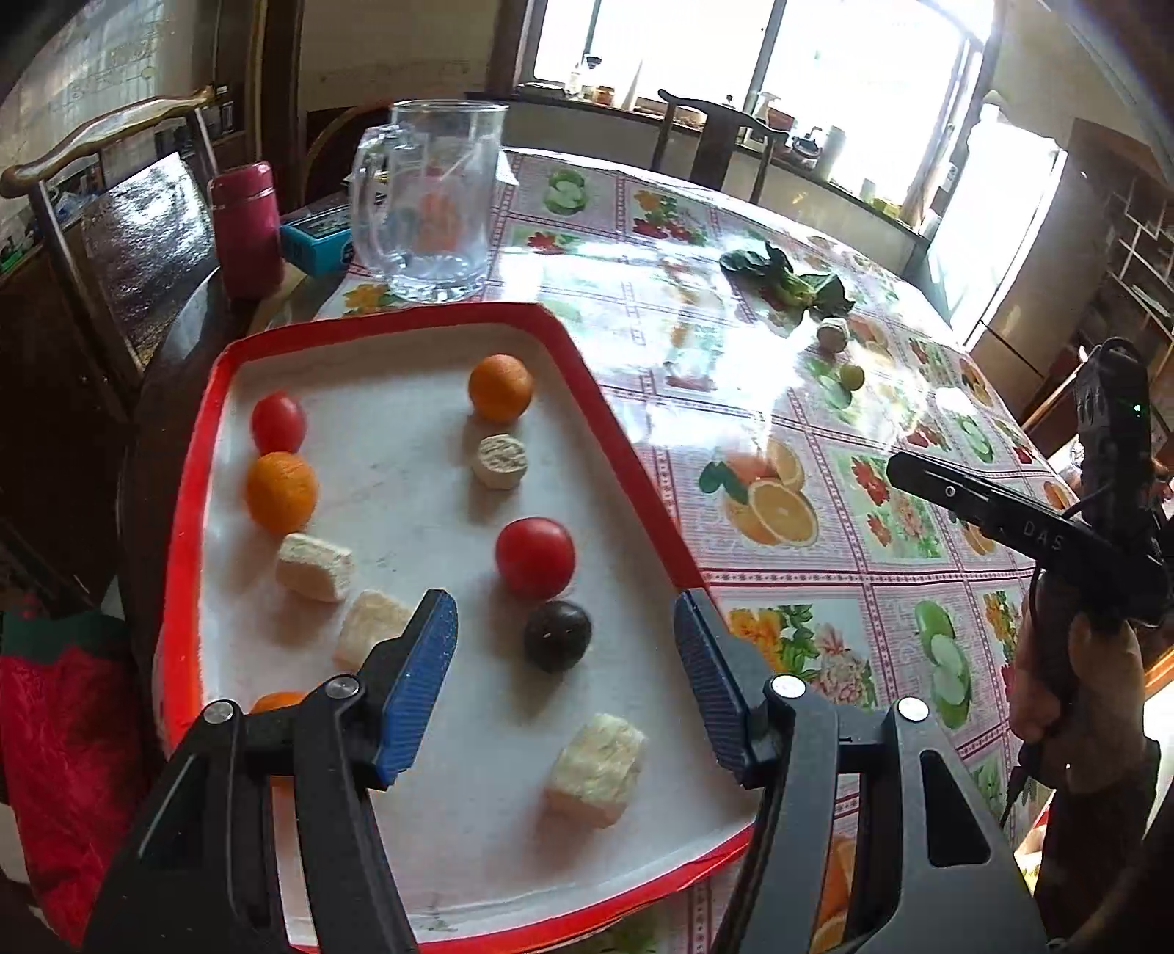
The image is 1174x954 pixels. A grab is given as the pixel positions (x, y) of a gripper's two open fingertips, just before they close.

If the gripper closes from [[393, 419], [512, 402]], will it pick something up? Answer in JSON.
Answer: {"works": false, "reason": "misses"}

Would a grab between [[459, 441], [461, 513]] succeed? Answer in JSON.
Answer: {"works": false, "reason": "slips"}

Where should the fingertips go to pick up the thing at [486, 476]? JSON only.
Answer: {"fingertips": [[451, 467], [547, 477]]}

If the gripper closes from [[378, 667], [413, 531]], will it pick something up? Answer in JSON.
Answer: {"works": false, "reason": "misses"}

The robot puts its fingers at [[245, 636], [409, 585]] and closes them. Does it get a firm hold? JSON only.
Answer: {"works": false, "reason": "slips"}

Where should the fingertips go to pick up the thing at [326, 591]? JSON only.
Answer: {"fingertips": [[302, 626], [334, 535]]}

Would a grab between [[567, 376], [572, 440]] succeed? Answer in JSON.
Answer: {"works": false, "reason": "misses"}

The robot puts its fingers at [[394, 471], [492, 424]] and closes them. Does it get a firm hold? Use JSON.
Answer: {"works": false, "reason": "finger_hits_object"}

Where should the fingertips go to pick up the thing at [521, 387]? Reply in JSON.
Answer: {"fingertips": [[454, 424], [536, 385]]}

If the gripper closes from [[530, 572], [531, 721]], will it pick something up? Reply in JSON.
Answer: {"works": true}

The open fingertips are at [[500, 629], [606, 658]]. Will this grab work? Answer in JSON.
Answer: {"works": true}

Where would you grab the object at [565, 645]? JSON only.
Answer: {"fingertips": [[500, 616], [607, 670]]}

